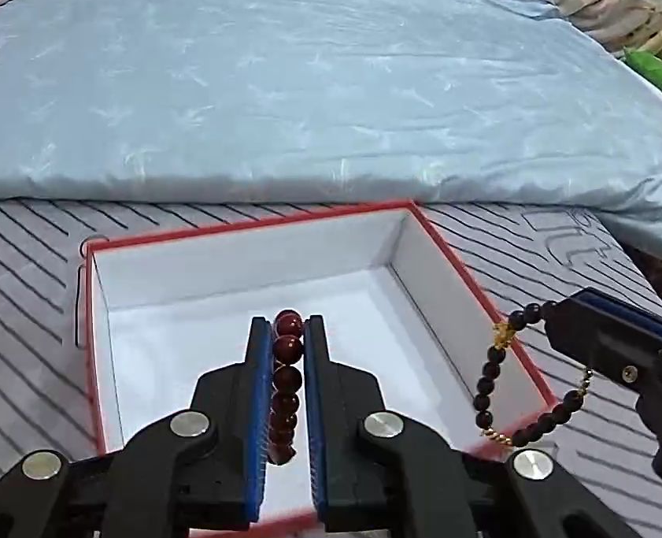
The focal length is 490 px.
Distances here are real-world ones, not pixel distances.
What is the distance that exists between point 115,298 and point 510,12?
1107 millimetres

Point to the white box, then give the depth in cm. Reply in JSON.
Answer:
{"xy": [475, 299], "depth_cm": 30.7}

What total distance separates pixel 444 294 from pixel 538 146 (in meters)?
0.293

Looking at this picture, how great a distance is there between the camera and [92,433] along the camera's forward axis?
0.250m

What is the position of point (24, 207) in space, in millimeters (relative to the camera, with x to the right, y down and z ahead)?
(-266, -47, 358)

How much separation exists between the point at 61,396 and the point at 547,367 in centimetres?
33.9

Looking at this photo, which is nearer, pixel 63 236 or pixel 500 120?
pixel 63 236

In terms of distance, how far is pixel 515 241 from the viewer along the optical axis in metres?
0.439

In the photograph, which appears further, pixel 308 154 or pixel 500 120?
pixel 500 120

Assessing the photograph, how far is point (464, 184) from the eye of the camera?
0.447 meters

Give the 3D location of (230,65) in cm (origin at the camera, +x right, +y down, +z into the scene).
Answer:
(-11.7, -23.8, 52.7)

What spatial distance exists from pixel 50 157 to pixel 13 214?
0.060 metres

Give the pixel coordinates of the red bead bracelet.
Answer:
(286, 386)

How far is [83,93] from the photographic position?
43.4cm

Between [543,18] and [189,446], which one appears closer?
[189,446]

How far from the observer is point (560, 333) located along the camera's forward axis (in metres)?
0.151

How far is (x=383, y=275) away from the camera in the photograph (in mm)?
380

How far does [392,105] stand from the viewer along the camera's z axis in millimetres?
522

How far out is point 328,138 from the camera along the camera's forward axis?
44.9cm
